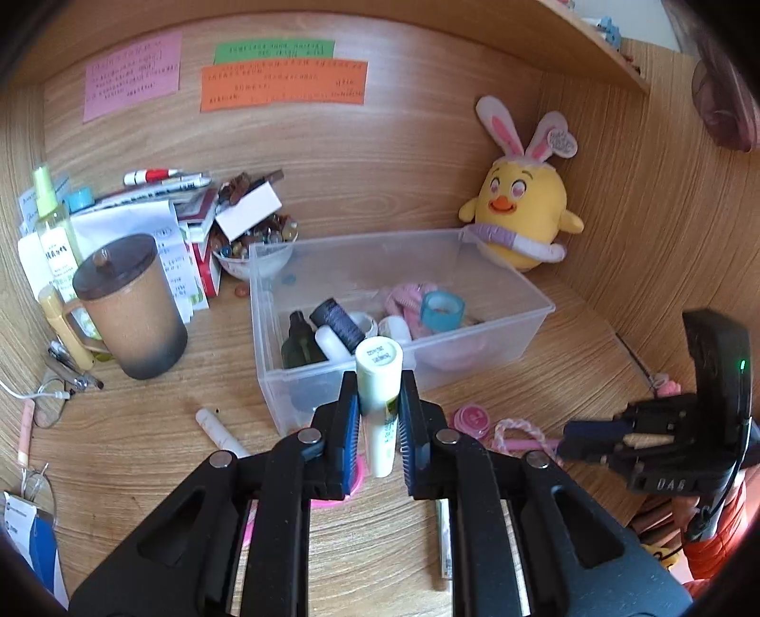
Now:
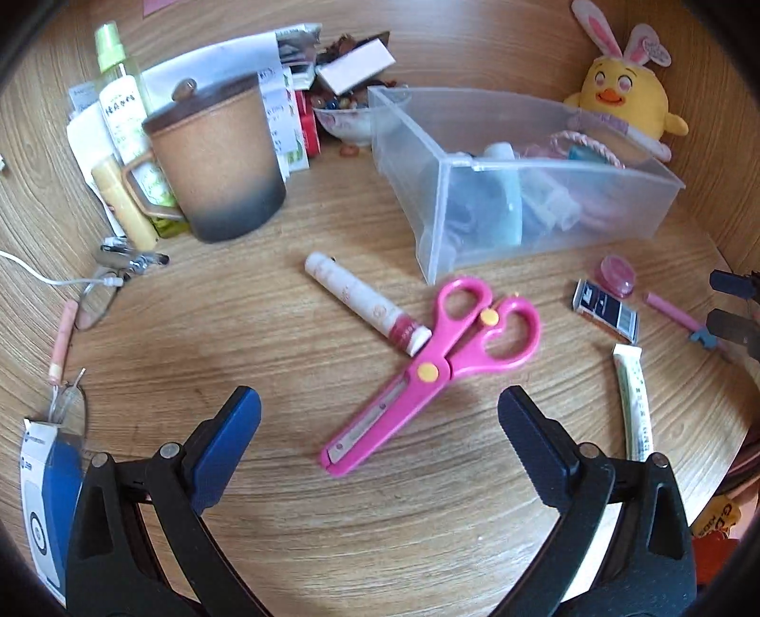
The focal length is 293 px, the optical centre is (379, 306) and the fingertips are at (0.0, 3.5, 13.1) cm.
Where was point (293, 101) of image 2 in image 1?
[191, 253]
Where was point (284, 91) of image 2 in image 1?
[183, 245]
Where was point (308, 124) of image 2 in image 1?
[205, 271]
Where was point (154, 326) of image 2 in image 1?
[97, 442]
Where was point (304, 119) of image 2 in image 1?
[202, 267]
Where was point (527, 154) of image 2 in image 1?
[384, 309]
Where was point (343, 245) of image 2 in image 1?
[224, 397]
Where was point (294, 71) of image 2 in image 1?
[190, 226]
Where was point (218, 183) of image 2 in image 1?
[132, 343]
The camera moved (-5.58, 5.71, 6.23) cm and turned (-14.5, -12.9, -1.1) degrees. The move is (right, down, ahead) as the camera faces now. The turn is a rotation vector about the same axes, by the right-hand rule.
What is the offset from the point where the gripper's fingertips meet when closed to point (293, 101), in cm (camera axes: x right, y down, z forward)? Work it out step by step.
Same point in image 1: (191, 253)
Lens distortion: too large to triangulate
Estimated depth: about 20.4 cm
Right of the camera: about -7.6 cm
Down from the camera: about -18.2 cm
Offset = (right, down, depth) - fingertips = (-7.6, -18.2, 20.4) - (0.0, 3.5, 13.1) = (-7.6, -21.7, 7.3) cm
Would the fingertips close on that exact spot? no
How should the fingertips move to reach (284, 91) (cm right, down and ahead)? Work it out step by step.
Same point in image 1: (183, 245)
Lens distortion: too large to triangulate
Estimated depth: about 19.0 cm
Right of the camera: about -8.1 cm
Down from the camera: about -18.4 cm
Offset = (right, down, depth) - fingertips = (-8.1, -18.4, 19.0) - (0.0, 3.5, 13.1) = (-8.1, -21.9, 5.9) cm
Would the fingertips close on that exact spot? no
